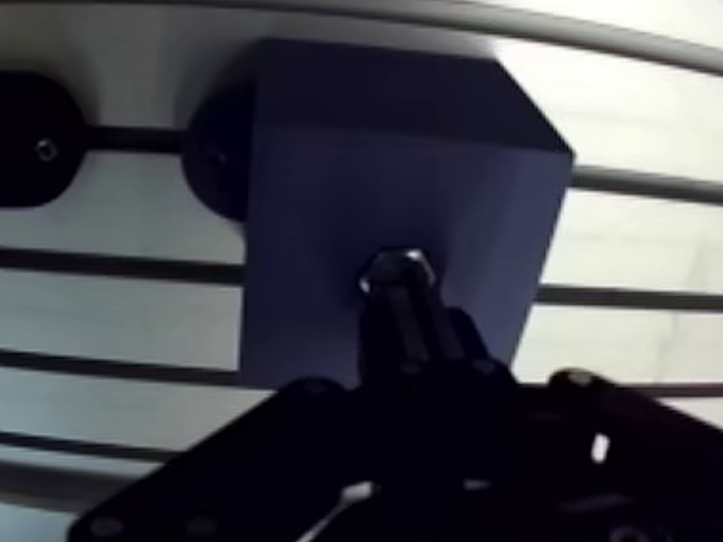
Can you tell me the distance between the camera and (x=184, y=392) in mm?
288

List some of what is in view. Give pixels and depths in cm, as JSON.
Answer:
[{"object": "blue block", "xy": [393, 147], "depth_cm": 16.0}]

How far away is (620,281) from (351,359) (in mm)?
135

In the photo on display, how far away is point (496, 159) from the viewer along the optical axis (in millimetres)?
164

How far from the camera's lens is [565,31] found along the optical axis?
22.3 cm

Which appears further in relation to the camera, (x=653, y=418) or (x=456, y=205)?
(x=456, y=205)

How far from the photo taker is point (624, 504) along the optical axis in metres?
0.093

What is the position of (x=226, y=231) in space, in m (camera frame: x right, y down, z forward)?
(-0.046, -0.013, 0.248)

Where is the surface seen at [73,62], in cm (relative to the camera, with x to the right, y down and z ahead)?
(-8.9, -6.5, 20.9)

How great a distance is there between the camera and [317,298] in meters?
0.180

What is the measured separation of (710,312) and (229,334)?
0.202 metres

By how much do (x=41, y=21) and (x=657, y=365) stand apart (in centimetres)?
27.7

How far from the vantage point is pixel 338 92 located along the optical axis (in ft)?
0.576

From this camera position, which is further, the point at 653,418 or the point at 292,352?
the point at 292,352

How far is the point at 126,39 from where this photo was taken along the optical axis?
0.680 feet

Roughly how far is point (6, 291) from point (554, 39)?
0.216 meters

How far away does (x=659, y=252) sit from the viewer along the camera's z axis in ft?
0.884

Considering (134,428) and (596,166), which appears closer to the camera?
(596,166)
